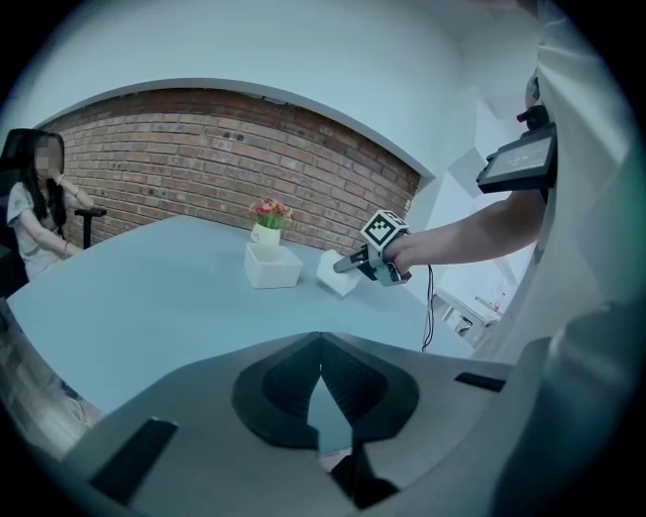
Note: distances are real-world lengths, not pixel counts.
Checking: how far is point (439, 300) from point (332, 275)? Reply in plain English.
Looks like 51.1 inches.
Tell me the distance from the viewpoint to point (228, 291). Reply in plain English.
Somewhere near 11.4 inches.
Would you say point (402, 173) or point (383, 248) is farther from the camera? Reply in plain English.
Point (402, 173), it's more distant.
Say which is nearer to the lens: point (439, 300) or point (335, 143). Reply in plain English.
point (335, 143)
